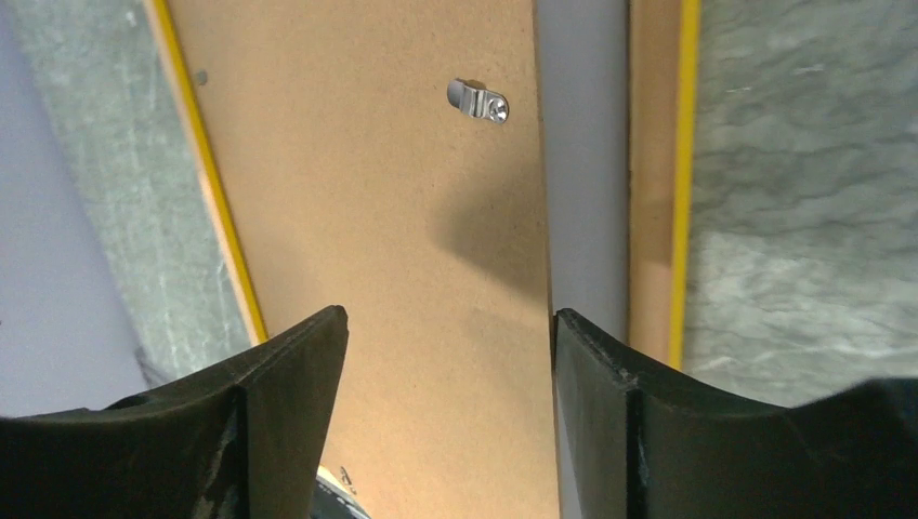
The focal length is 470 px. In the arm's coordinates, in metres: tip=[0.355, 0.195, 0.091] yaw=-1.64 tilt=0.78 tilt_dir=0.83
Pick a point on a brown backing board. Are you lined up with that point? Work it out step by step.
Brown backing board: at (387, 188)
Spot straight below the gripper: (488, 291)
Gap right in the picture ~ -0.057 m
Gap up in the picture ~ 0.025 m
Picture right, in the arm's axes = (cos(yaw), sin(yaw)) = (cos(-1.64), sin(-1.64)) = (-0.069, -0.998)
Picture up, in the arm's axes = (-sin(yaw), cos(yaw)) = (0.998, -0.069)
Move = gap right * picture right + gap up * picture up = -0.057 * (-0.069, -0.998) + 0.025 * (0.998, -0.069) = (0.029, 0.055) m
Target = tip + move = (0.355, 0.195) + (0.029, 0.055) = (0.384, 0.250) m
Length of the move = sqrt(0.029**2 + 0.055**2) = 0.062 m
Lined up (within 0.02 m)? 0.062 >= 0.02, so no
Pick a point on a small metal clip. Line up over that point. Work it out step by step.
Small metal clip: at (480, 103)
Spot straight below the gripper: (488, 291)
Gap right in the picture ~ -0.002 m
Gap up in the picture ~ 0.063 m
Picture right, in the arm's axes = (cos(yaw), sin(yaw)) = (cos(-1.64), sin(-1.64)) = (-0.069, -0.998)
Picture up, in the arm's axes = (-sin(yaw), cos(yaw)) = (0.998, -0.069)
Move = gap right * picture right + gap up * picture up = -0.002 * (-0.069, -0.998) + 0.063 * (0.998, -0.069) = (0.063, -0.002) m
Target = tip + move = (0.355, 0.195) + (0.063, -0.002) = (0.418, 0.193) m
Length of the move = sqrt(0.063**2 + (-0.002)**2) = 0.063 m
Lined up before the move (within 0.02 m)? 0.063 >= 0.02, so no
